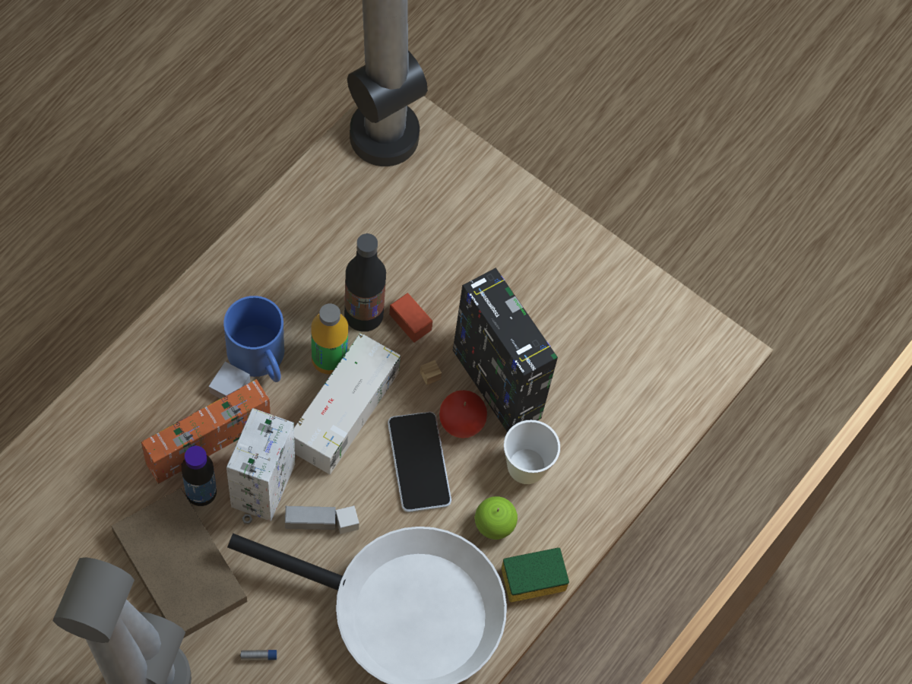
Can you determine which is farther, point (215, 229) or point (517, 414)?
point (215, 229)

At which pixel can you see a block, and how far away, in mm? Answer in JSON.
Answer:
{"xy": [228, 380], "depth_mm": 2817}

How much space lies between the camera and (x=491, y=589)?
270.2 centimetres

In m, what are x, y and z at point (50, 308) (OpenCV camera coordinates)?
(-0.783, -0.065, 3.659)

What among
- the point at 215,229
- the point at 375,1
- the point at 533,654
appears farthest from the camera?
the point at 215,229

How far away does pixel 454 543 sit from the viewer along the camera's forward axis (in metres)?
2.72

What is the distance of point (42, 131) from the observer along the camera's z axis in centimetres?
382.6

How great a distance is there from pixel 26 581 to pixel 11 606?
0.134 ft

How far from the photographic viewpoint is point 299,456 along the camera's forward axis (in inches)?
110.09

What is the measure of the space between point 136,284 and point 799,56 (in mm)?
1476

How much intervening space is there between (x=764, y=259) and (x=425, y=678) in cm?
146.9

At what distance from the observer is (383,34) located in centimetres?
274.6

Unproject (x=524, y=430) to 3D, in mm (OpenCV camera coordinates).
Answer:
(100, 130, 2776)

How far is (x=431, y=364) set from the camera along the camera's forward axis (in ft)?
9.35

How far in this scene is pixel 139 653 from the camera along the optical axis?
2.44m

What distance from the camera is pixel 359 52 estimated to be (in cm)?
395.7

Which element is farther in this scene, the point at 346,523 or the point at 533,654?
the point at 533,654

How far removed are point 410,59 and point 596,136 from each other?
1.09m
